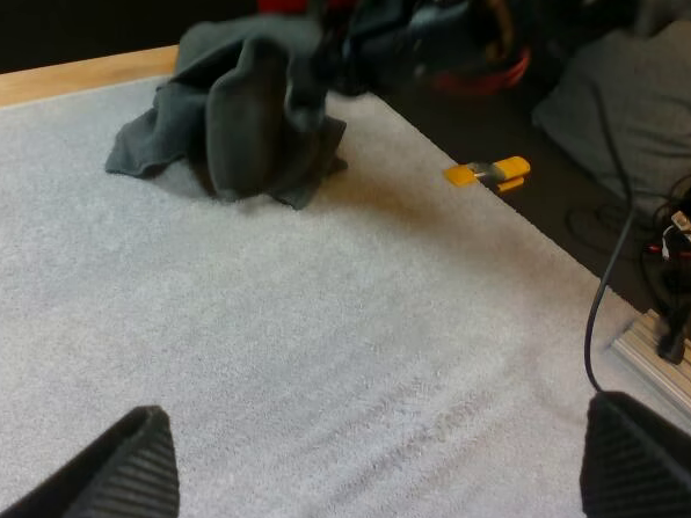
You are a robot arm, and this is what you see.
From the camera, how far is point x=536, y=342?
I'd estimate 657 mm.
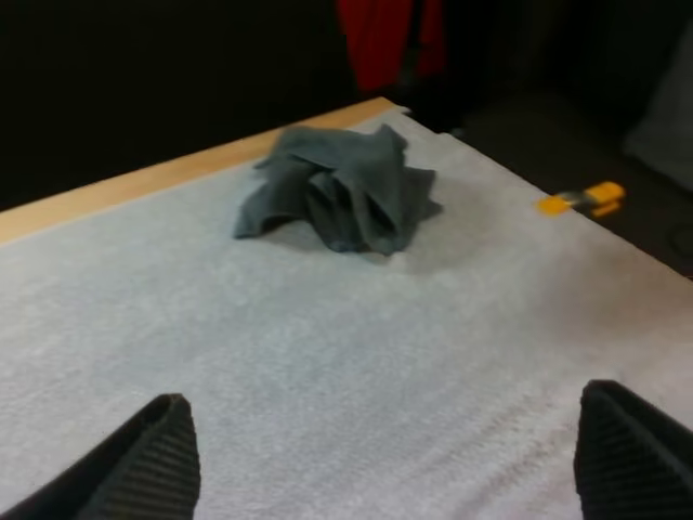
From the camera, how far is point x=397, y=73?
I'd estimate 1361 mm.
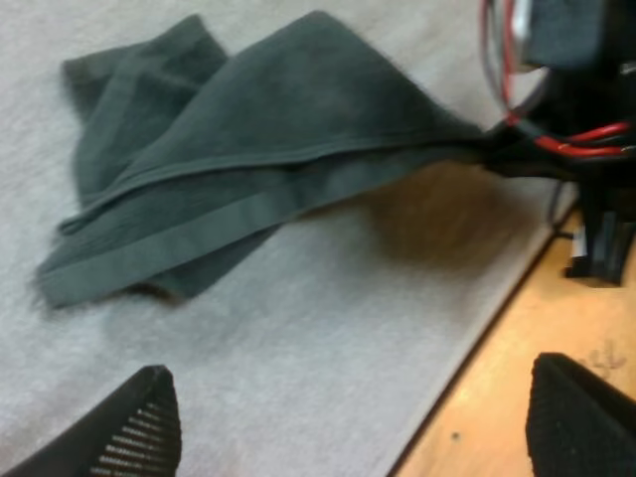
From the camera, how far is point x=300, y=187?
I'd estimate 339 mm.
